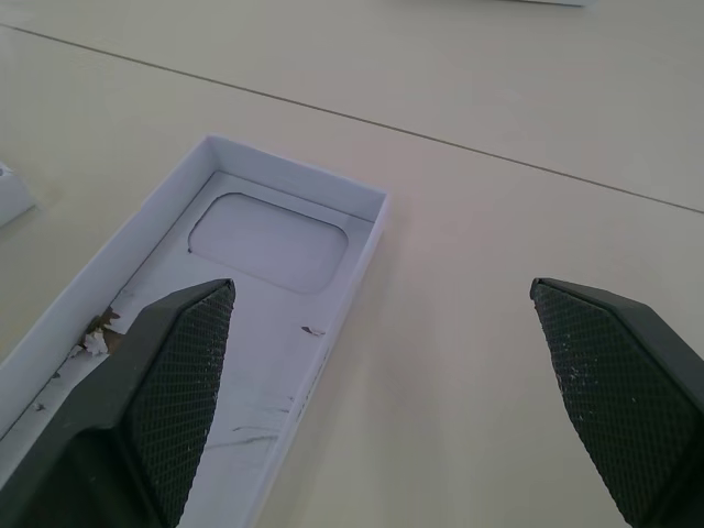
Question: distance camera the lid located at (270, 242)
Give it in millimeters. No need to be exact.
Answer: 224 millimeters.

Question: How far from the camera would you say the spot at pixel (184, 217) is? Give it in millimeters. No need to be exact.
Answer: 227 millimeters.

Question: Are the camera and the spot at pixel (437, 157) separated by more than 500 millimeters?
Answer: No.

Question: From where this photo was taken, how far away is the spot at pixel (415, 370)? Give it in millimeters. No need to be exact.
Answer: 185 millimeters.

Question: Range to the spot at pixel (48, 407)? Give it in millimeters. No need to be exact.
Answer: 169 millimeters.

Question: How far would I have to move to get from the lid located at (270, 242) to the spot at pixel (95, 358) in a straight line? Give it in millimeters. No need to be exact.
Answer: 94 millimeters.

Question: Given the spot at pixel (95, 358) and the spot at pixel (127, 341), return the one farther from the camera.
Answer: The spot at pixel (95, 358).

Question: How far into the scene is the spot at pixel (207, 430), counting from the camera? Give it in millimeters. No need to be exact.
Answer: 84 millimeters.

